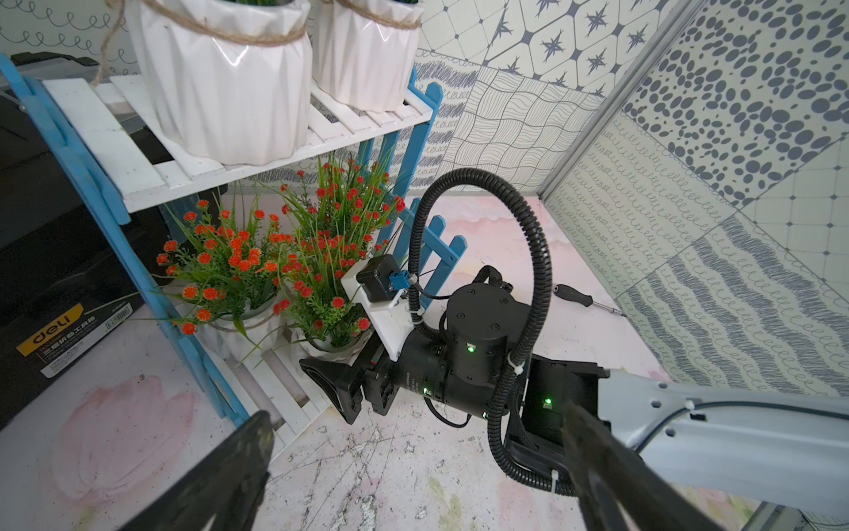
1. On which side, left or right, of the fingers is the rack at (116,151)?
Left, as far as I can tell.
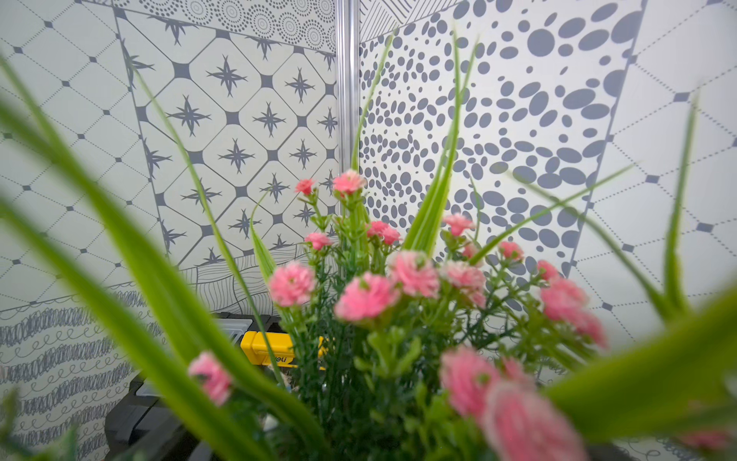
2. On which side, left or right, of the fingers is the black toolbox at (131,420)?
Left, as far as I can tell.
